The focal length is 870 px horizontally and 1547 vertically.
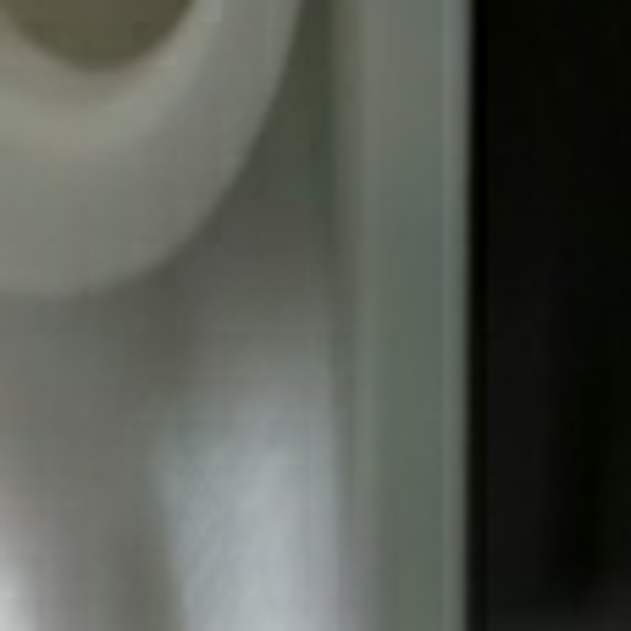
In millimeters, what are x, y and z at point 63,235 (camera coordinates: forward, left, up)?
(82, 23, 4)

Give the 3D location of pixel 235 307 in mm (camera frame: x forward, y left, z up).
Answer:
(100, 9, 1)

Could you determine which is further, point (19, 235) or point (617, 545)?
point (617, 545)

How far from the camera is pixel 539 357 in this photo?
10.6 cm

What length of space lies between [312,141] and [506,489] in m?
0.04

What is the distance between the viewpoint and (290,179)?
0.10 metres

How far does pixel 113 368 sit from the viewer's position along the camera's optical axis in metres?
0.10

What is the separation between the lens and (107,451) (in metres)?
0.10

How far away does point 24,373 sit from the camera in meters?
0.10

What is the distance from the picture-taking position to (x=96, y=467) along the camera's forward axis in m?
0.10

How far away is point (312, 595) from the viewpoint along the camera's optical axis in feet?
0.35

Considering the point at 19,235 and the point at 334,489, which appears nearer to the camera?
the point at 19,235

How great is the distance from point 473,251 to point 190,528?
3.8 centimetres

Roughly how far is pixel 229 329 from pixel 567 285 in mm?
40

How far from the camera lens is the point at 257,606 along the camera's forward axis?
0.11 m

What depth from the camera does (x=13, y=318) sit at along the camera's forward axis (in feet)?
0.32

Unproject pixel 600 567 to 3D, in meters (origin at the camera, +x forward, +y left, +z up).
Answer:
(0.111, -0.036, -0.018)

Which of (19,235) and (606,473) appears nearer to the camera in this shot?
(19,235)

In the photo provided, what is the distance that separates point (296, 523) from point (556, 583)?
0.111ft
